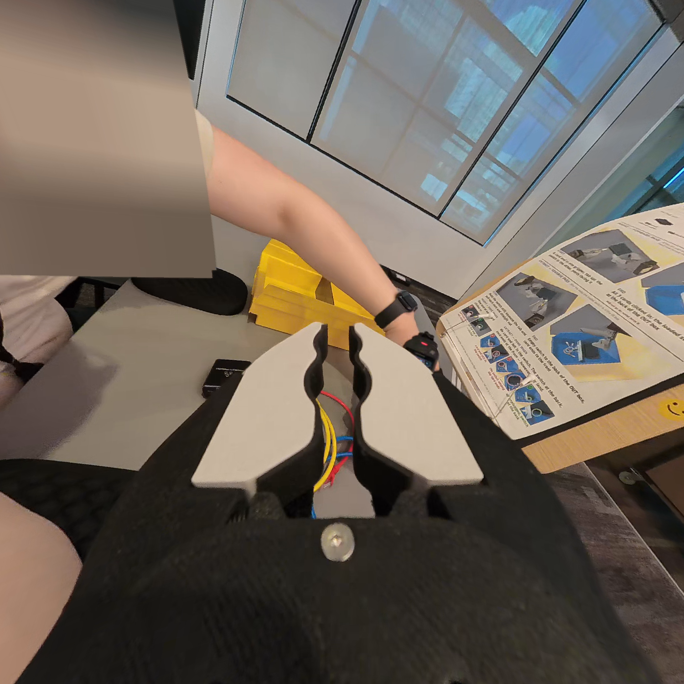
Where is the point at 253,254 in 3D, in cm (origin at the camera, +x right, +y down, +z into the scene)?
(-22.3, -22.0, 72.4)

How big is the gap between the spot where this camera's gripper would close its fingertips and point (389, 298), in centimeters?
27.6

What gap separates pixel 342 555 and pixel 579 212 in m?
4.021

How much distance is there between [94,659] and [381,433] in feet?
0.195

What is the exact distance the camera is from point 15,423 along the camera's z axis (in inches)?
10.96

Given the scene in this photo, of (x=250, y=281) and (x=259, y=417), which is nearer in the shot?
(x=259, y=417)

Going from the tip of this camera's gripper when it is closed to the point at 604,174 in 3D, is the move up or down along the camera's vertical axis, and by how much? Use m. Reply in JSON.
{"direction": "up", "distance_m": 1.517}

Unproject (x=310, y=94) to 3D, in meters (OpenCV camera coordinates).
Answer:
(-0.268, -2.076, 2.411)

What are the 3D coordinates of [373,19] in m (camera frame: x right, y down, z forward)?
(0.242, -2.448, 2.178)

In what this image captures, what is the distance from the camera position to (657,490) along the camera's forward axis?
2.139m

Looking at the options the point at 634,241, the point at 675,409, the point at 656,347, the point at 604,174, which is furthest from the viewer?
the point at 604,174

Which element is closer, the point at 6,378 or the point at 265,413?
the point at 265,413

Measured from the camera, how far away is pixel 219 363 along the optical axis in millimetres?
409

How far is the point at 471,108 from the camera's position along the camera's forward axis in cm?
258.7

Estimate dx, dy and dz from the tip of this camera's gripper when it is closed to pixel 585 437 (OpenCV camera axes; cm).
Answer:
(29.2, 12.1, 19.7)

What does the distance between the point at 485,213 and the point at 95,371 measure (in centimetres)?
371.4

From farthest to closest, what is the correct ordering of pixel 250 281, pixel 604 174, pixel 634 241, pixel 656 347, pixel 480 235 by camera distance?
pixel 480 235, pixel 604 174, pixel 250 281, pixel 634 241, pixel 656 347

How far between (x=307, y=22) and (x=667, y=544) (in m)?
4.590

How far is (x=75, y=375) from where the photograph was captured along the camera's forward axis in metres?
0.333

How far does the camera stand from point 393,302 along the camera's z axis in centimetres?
40.5

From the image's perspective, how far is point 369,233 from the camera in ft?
10.276

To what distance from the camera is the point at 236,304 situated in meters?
0.529

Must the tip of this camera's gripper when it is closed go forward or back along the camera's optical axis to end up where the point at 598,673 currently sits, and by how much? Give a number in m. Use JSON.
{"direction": "back", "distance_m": 0.108}

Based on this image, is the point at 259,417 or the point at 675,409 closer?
the point at 259,417

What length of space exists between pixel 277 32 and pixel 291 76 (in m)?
0.251

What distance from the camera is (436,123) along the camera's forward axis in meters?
2.625

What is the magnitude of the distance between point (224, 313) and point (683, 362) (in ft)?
2.046
